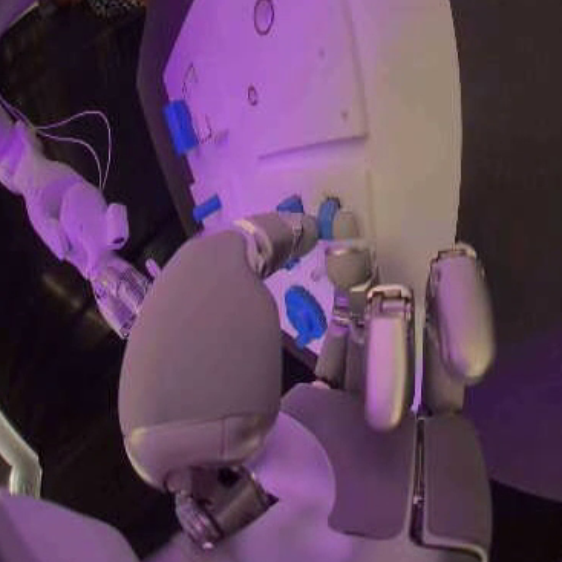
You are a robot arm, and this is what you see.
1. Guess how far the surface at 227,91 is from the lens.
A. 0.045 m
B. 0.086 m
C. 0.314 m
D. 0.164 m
D
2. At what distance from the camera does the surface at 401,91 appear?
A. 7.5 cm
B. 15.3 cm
A
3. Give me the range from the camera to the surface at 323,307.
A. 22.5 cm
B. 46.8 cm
A
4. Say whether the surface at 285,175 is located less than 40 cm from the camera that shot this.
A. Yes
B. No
A
